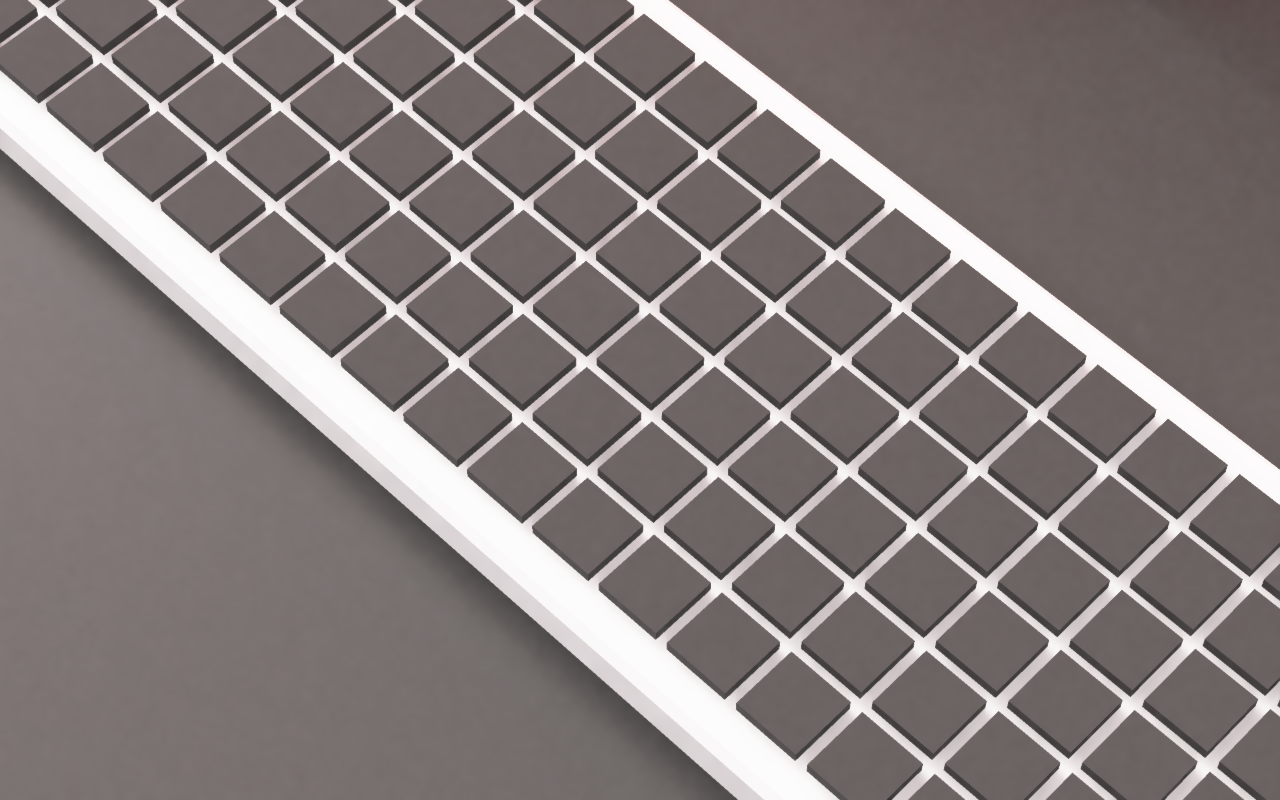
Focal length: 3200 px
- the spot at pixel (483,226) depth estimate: 68.9 cm
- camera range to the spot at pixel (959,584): 64.4 cm
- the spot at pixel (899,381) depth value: 66.9 cm
